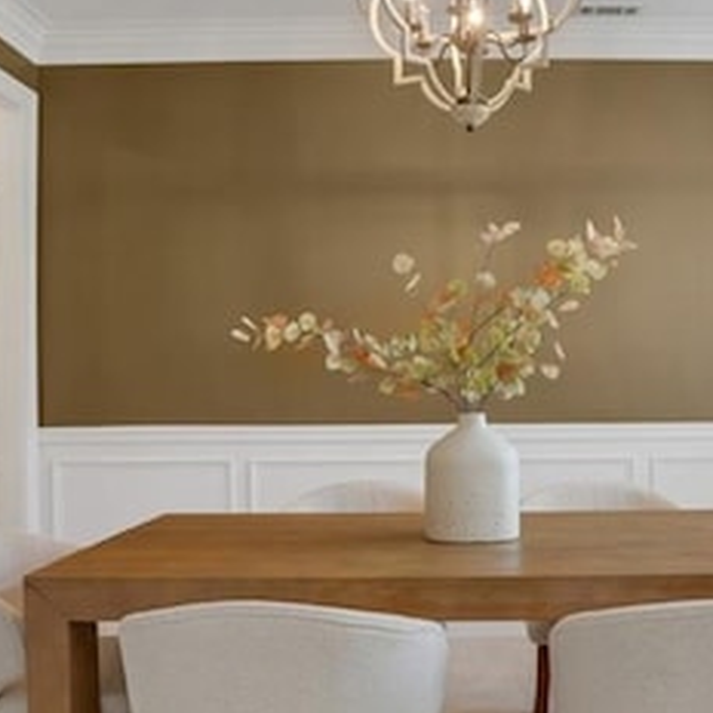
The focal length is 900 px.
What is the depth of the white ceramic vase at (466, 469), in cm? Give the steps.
Edge pixels: (472, 411), (472, 544)
Actual size ≈ 31.5 cm
Apparent size = 544 − 411 = 133 px
Distance from the camera = focal length × actual size ÷ apparent size = 900 × 31.5 ÷ 133 = 213.2 cm
